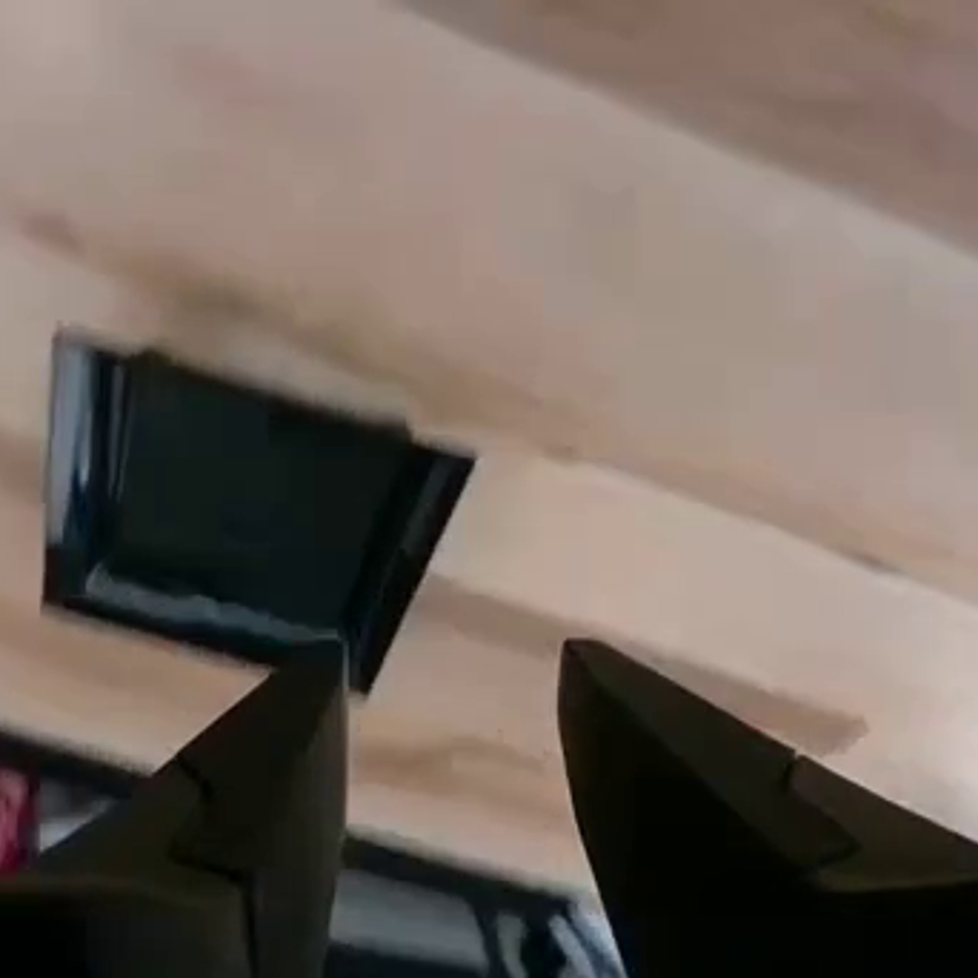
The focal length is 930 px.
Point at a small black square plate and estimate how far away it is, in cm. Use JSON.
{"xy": [250, 510], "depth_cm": 15.9}
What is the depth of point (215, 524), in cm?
16.2
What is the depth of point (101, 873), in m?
0.056
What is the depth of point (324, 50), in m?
0.116
